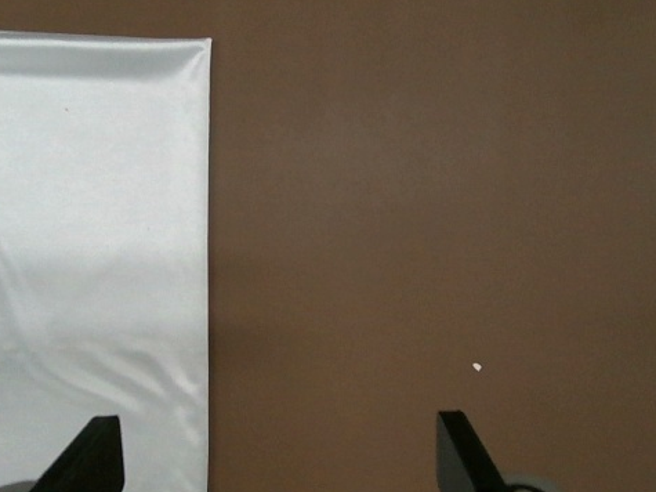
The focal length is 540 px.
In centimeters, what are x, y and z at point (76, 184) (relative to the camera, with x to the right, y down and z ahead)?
(-26.4, -6.5, 55.2)

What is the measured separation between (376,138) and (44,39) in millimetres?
362

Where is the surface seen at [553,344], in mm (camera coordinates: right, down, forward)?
(258, 113, 622)

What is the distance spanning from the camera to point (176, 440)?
23.05 inches

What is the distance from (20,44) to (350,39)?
0.344 m

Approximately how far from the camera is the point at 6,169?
1.781ft

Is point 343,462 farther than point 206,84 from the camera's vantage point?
Yes

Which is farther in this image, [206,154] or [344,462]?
[344,462]

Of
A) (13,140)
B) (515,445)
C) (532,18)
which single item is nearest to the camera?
(13,140)

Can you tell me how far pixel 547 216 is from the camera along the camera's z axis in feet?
1.997

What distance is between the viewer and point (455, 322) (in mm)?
608

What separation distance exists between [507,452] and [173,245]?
0.446 m

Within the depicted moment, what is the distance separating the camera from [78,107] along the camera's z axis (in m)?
0.545

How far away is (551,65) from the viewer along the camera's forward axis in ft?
1.953

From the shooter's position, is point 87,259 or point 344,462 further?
point 344,462

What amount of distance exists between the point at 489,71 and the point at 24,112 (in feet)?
1.642

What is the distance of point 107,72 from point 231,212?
0.194 metres

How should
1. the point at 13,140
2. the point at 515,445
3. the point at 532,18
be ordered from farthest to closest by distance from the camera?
the point at 515,445, the point at 532,18, the point at 13,140

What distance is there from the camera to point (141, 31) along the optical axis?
0.545 m

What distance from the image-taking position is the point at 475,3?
0.580 m

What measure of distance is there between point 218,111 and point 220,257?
156 millimetres

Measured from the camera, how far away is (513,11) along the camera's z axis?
586mm

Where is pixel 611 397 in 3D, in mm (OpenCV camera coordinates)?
(331, 177, 635)
